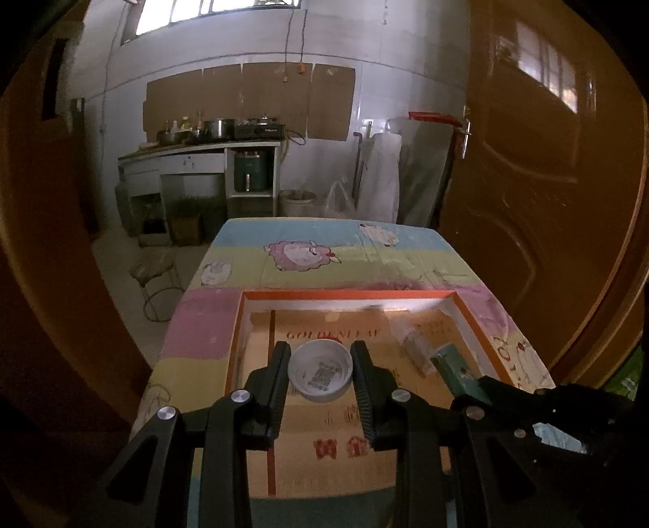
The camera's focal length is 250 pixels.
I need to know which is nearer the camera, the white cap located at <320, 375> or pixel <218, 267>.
the white cap located at <320, 375>
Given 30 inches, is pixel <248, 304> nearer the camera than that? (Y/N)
Y
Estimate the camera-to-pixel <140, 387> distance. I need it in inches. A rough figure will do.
approx. 8 inches
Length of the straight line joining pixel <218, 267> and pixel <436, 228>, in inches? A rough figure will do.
approx. 44 inches
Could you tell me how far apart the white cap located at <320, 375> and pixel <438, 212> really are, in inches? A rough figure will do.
approx. 50 inches
